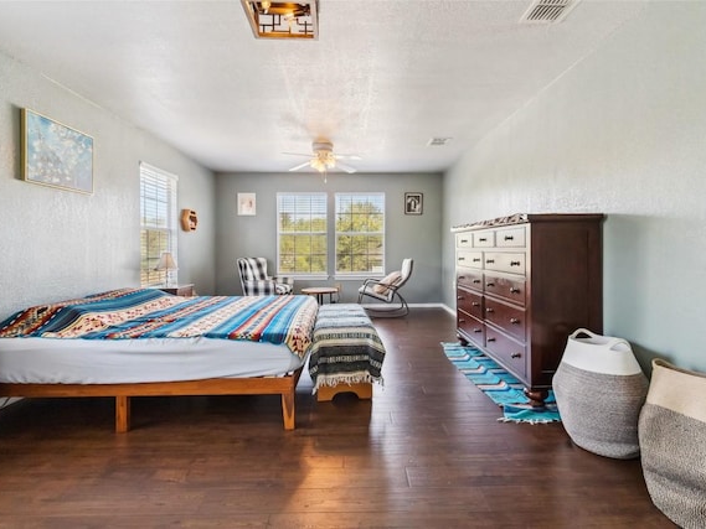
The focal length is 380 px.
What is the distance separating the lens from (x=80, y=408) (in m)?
2.61

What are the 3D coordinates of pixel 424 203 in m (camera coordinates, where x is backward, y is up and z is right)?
(-6.96, 1.12, 1.32)

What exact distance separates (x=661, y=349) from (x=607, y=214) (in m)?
0.90

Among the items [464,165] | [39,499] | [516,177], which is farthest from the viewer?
[464,165]

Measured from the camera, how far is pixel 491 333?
10.3ft

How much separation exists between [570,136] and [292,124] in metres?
2.67

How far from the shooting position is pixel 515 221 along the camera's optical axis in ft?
8.65

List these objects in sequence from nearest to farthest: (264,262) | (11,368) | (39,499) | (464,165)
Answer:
1. (39,499)
2. (11,368)
3. (464,165)
4. (264,262)

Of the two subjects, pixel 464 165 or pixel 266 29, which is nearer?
pixel 266 29

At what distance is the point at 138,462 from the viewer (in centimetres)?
193

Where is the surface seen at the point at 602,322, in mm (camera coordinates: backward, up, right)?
(-2505, -386, 1655)

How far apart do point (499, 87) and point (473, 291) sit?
1794mm

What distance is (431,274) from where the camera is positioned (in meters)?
7.01

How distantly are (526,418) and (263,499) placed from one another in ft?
5.36

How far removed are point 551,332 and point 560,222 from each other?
2.38ft

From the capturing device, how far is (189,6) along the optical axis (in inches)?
83.6

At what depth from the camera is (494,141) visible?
14.4ft

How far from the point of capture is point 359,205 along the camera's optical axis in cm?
699

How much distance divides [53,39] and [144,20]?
72 centimetres

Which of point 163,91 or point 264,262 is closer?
point 163,91

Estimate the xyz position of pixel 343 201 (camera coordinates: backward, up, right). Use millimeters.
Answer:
(-6964, 1158, -178)

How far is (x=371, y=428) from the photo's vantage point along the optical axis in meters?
2.26

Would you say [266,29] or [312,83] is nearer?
[266,29]
